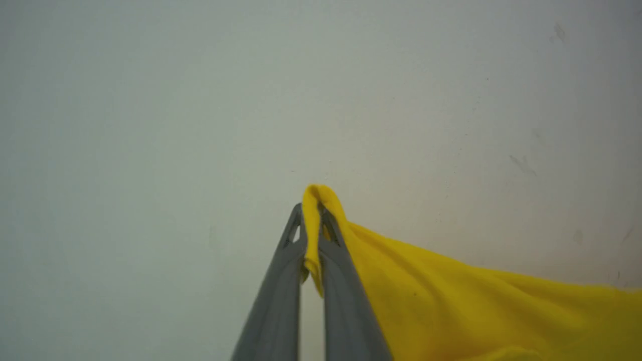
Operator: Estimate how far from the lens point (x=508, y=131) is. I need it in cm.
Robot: 30.3 cm
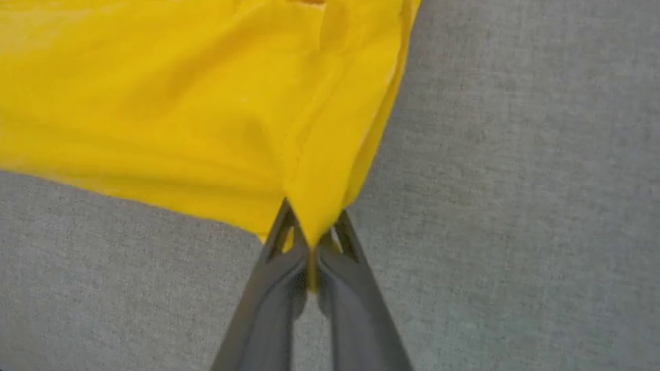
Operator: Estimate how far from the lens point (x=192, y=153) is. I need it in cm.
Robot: 15.5 cm
